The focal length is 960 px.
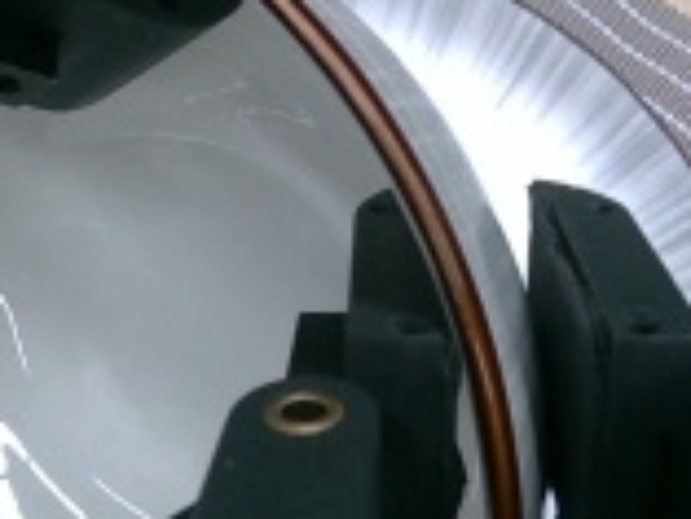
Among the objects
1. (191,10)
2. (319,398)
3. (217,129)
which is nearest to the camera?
(319,398)

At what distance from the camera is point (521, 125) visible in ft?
0.763

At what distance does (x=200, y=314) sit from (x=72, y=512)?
0.032m

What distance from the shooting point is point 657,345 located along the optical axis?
70mm

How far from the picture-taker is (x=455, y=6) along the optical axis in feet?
0.751

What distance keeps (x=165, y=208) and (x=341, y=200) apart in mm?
25

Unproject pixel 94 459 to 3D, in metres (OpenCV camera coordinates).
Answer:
(-0.034, 0.027, 0.135)

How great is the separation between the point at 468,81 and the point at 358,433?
18.2 centimetres

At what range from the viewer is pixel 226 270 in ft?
0.432

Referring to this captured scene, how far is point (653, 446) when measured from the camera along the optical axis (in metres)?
0.070

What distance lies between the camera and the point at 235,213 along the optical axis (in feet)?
0.424

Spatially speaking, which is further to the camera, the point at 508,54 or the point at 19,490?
the point at 508,54

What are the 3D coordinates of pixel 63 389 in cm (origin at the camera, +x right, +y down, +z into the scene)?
(-3.9, 1.8, 13.7)

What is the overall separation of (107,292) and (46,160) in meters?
0.020

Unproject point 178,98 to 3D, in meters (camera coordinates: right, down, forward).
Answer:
(-0.021, -0.021, 0.123)

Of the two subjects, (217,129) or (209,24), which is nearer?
(209,24)

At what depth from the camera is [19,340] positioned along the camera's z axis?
0.452 feet

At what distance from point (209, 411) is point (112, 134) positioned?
40 mm

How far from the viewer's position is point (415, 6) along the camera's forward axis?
0.757ft

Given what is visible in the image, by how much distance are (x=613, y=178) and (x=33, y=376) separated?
0.142 m

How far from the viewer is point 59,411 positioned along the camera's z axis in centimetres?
13.7

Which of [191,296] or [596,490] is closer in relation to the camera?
[596,490]

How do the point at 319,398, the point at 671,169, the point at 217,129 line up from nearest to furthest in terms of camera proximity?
1. the point at 319,398
2. the point at 217,129
3. the point at 671,169
